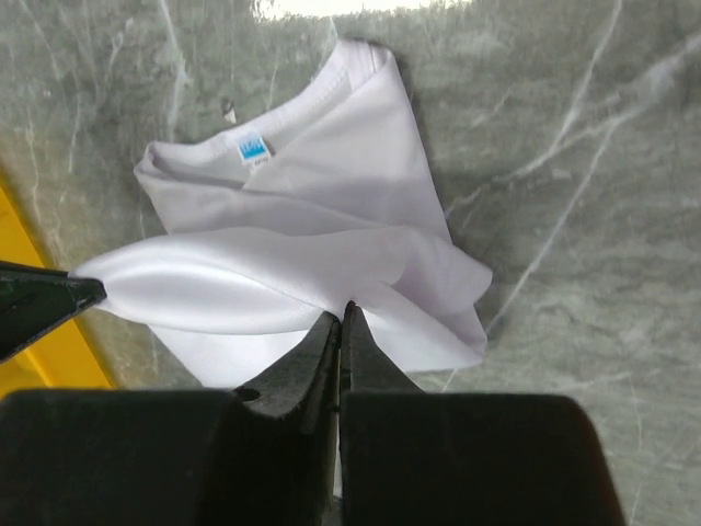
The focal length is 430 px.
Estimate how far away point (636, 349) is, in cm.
25.0
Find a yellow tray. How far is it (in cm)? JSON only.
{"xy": [61, 361], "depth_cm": 49.7}
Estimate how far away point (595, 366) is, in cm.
26.6
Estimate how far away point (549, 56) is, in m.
0.195
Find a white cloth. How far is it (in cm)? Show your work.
Position in the image: (336, 221)
Endpoints: (141, 322), (433, 191)
Size in the image = √((433 - 141)² + (322 - 191)²) = 320 px
Actual size ≈ 19.9 cm
Depth = focal length × actual size / size in the image = 430 × 19.9 / 320 = 26.7 cm
